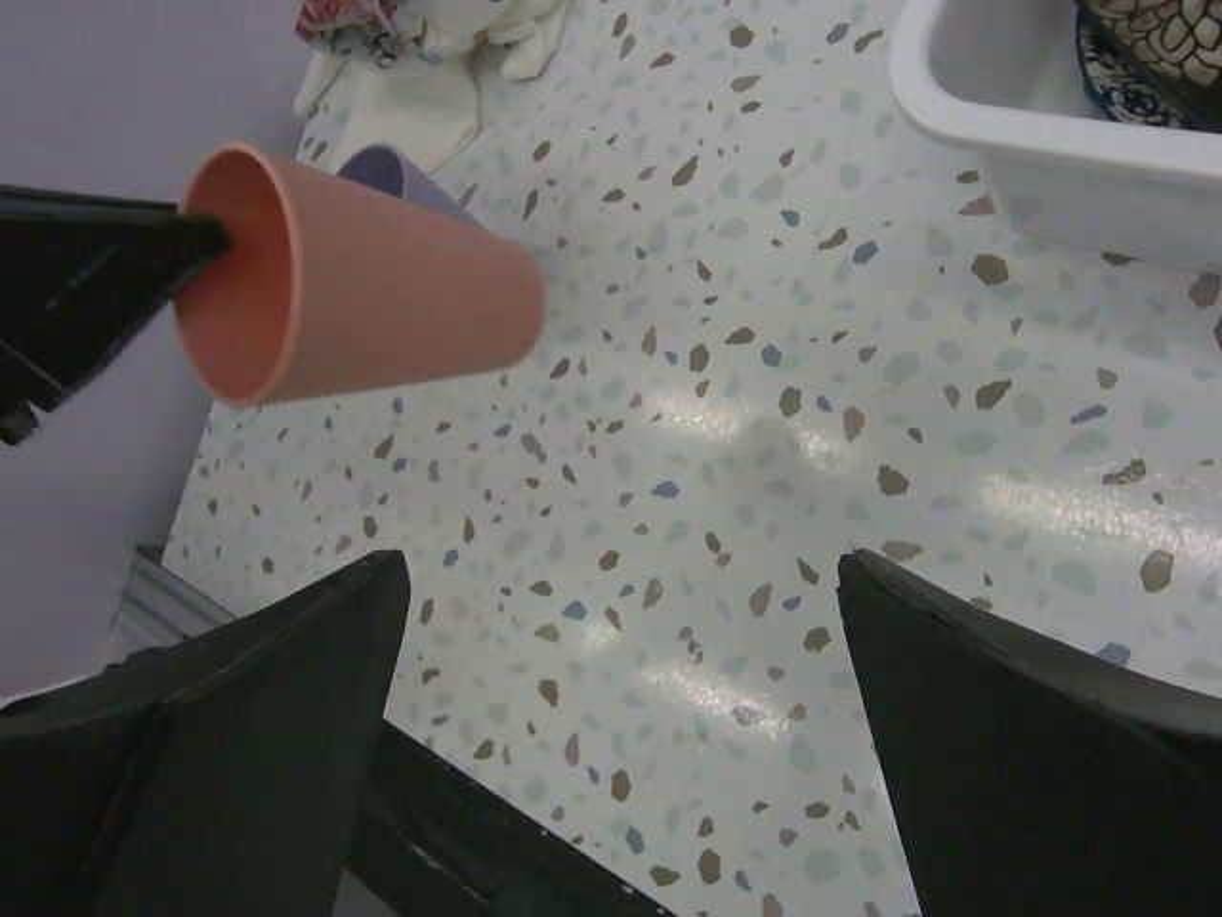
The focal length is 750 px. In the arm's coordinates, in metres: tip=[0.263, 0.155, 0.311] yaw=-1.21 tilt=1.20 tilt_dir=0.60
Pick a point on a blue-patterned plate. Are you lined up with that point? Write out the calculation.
Blue-patterned plate: at (1117, 90)
Going straight down, the gripper lands at: (912, 626)
Error right in the picture ≈ 0.125 m
Error up in the picture ≈ 0.232 m
Picture right, in the arm's axes = (cos(yaw), sin(yaw)) = (cos(-1.21), sin(-1.21)) = (0.353, -0.936)
Picture up, in the arm's axes = (-sin(yaw), cos(yaw)) = (0.936, 0.353)
Move = error right · picture right + error up · picture up = 0.125 · (0.353, -0.936) + 0.232 · (0.936, 0.353) = (0.261, -0.035) m
Target = tip + move = (0.263, 0.155) + (0.261, -0.035) = (0.524, 0.120) m
Distance to move = √(0.261² + (-0.035)²) = 0.263 m
Lined up (within 0.02 m)? 0.263 ≥ 0.02, so no
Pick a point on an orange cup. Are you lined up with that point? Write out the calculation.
Orange cup: at (350, 287)
Going straight down, the gripper lands at: (912, 626)
Error right in the picture ≈ -0.114 m
Error up in the picture ≈ 0.101 m
Picture right, in the arm's axes = (cos(yaw), sin(yaw)) = (cos(-1.21), sin(-1.21)) = (0.353, -0.936)
Picture up, in the arm's axes = (-sin(yaw), cos(yaw)) = (0.936, 0.353)
Move = error right · picture right + error up · picture up = -0.114 · (0.353, -0.936) + 0.101 · (0.936, 0.353) = (0.054, 0.142) m
Target = tip + move = (0.263, 0.155) + (0.054, 0.142) = (0.317, 0.297) m
Distance to move = √(0.054² + 0.142²) = 0.152 m
Lined up (within 0.02 m)? 0.152 ≥ 0.02, so no
